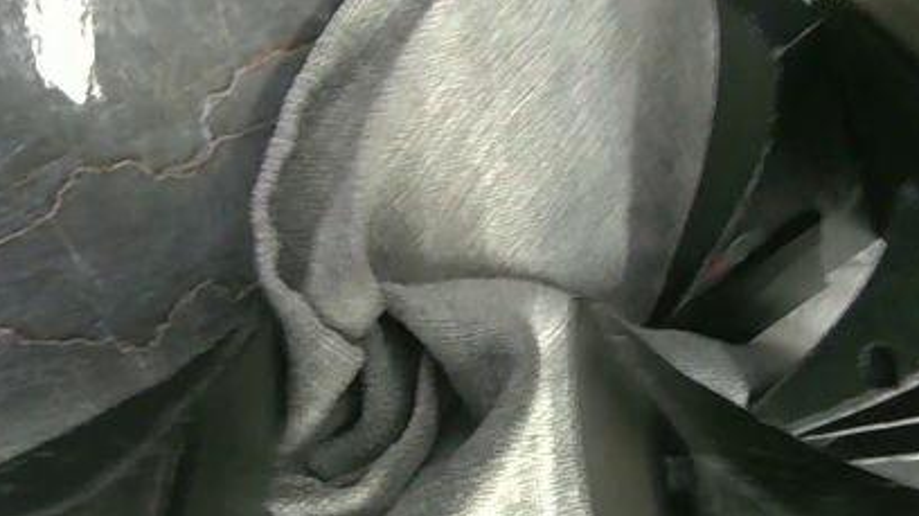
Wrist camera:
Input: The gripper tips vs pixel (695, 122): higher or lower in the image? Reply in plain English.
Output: In the image, the gripper tips appear lower than pixel (695, 122).
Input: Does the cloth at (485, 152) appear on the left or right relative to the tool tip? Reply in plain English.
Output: To reach the cloth at (485, 152), the hand has to go right.
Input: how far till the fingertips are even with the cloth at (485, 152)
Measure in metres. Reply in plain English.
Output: The cloth at (485, 152) lies ahead of the gripper tips, along the gripper axis, by 0.042 metres.
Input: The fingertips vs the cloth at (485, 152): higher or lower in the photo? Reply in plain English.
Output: The fingertips are lower in the photo.
